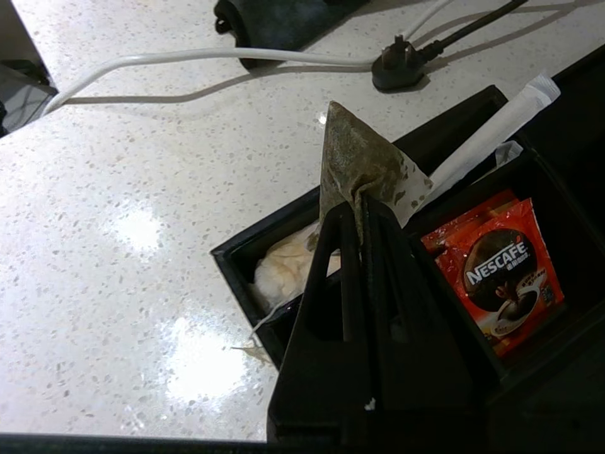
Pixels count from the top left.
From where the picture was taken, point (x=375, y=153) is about 13.0 cm away.
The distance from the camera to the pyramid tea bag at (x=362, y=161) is 13.0 cm.
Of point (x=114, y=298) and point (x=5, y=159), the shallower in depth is point (x=114, y=298).
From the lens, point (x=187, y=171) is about 30.1 cm away.
